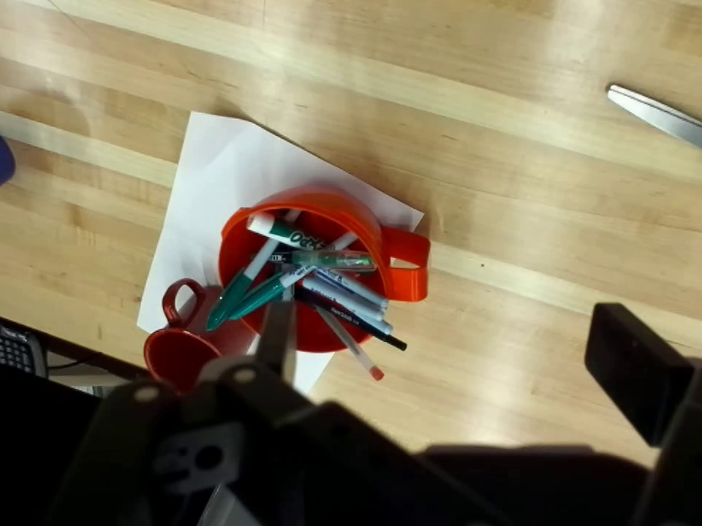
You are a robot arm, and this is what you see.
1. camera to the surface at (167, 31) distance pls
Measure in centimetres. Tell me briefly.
Somewhere near 41.8cm.
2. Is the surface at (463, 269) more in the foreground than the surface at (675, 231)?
No.
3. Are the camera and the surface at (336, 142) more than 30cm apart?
Yes.
